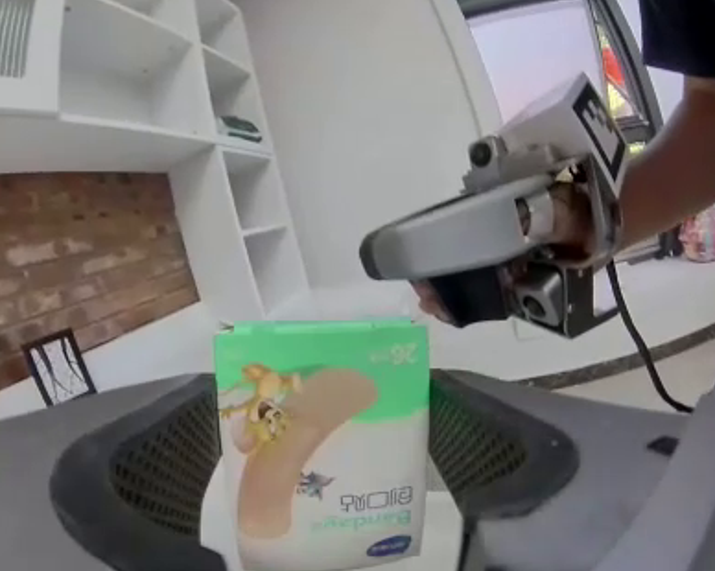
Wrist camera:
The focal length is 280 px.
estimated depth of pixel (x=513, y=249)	13 cm.
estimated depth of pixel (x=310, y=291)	103 cm.
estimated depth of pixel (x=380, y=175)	110 cm.
